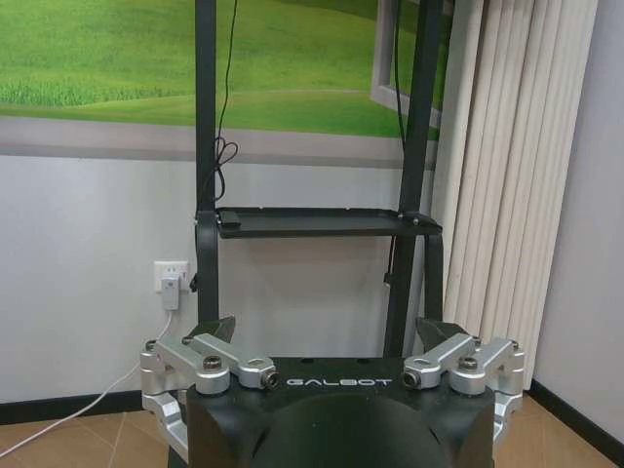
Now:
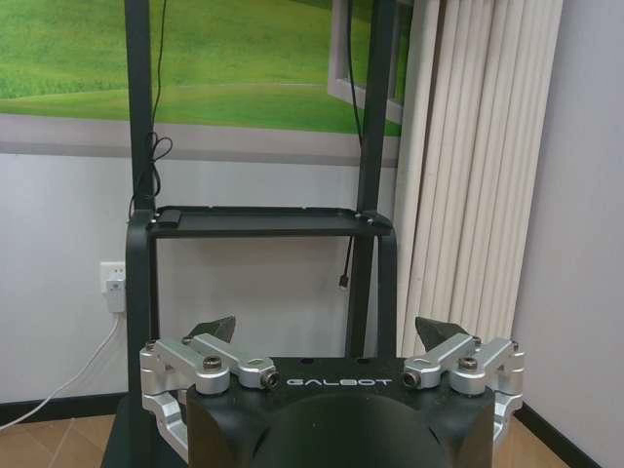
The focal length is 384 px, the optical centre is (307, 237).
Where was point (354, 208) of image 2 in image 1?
[396, 209]
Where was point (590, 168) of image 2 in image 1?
[623, 170]
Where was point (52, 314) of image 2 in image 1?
[107, 312]
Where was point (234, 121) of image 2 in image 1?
[283, 126]
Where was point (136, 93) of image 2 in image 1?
[203, 100]
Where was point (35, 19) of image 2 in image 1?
[102, 31]
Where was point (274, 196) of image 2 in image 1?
[319, 197]
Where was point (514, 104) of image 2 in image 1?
[549, 110]
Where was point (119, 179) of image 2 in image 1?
[174, 182]
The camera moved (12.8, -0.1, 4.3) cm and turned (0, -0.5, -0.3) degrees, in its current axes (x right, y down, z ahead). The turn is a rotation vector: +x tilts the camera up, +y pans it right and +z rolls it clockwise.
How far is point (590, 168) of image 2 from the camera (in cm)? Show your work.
In image 1: (623, 170)
Lens distortion: small
Without the rotation = (623, 170) rotated by (0, 0.5, 0.3) degrees = (629, 171)
Shift in x = 629 - 590 = 39 px
Pixels from centre = 629 - 307 = 322 px
Depth = (focal length × move right - pixels from centre × move ahead) / shift = (384 × 12.8 - 322 × 4.3) / 39 = (4915.2 - 1384.6) / 39 = 3530.6 / 39 = 90.5 cm
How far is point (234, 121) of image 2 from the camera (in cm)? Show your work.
In image 1: (283, 126)
Lens distortion: small
Without the rotation = (283, 126) rotated by (0, 0.5, 0.3) degrees = (287, 126)
Shift in x = 287 - 234 = 53 px
Pixels from centre = 287 - 307 = -20 px
Depth = (focal length × move right - pixels from centre × move ahead) / shift = (384 × 12.8 - (-20) × 4.3) / 53 = (4915.2 - (-86)) / 53 = 5001.2 / 53 = 94.4 cm
